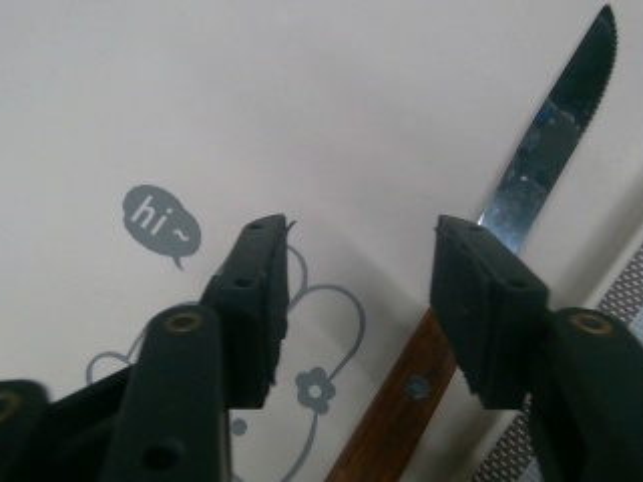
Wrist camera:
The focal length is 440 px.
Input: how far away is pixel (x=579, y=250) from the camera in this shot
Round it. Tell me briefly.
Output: 5 inches or so.
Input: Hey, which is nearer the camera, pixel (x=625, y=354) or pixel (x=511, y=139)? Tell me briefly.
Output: Closer: pixel (x=625, y=354)
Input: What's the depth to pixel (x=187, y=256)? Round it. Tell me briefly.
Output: The camera is 5 inches from pixel (x=187, y=256).
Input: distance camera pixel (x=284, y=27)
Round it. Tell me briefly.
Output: Close to 6 inches.
